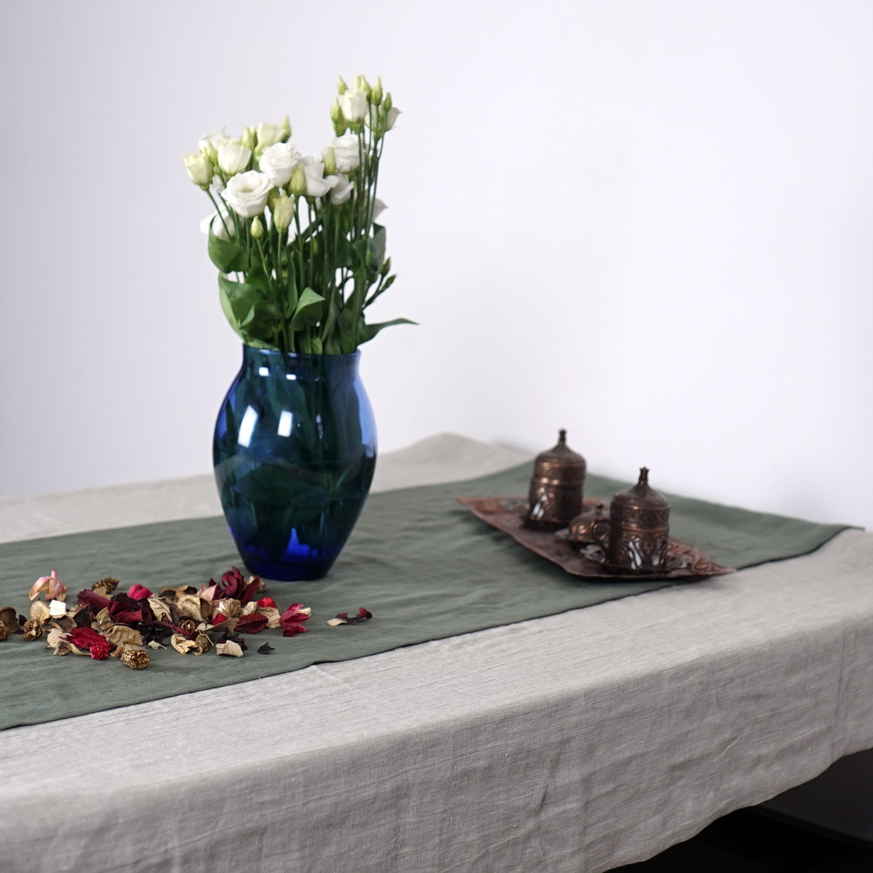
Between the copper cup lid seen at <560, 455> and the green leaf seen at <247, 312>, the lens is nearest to the green leaf.
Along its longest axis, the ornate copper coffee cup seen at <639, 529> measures 0.1 metres.
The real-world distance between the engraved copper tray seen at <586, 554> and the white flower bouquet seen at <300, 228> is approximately 0.4 metres.
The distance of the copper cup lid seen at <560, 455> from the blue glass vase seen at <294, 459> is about 0.3 metres.
